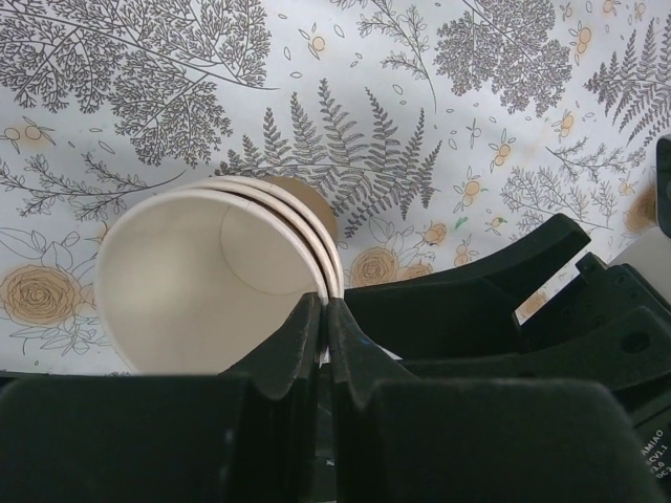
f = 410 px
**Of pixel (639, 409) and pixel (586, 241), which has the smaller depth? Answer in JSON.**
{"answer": "pixel (639, 409)"}

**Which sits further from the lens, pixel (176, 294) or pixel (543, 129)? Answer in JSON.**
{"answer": "pixel (543, 129)"}

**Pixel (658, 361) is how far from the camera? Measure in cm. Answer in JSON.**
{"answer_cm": 11.0}

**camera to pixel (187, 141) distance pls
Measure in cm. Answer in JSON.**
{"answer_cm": 23.1}

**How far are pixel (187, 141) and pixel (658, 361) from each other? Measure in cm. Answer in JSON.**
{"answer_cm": 22.8}

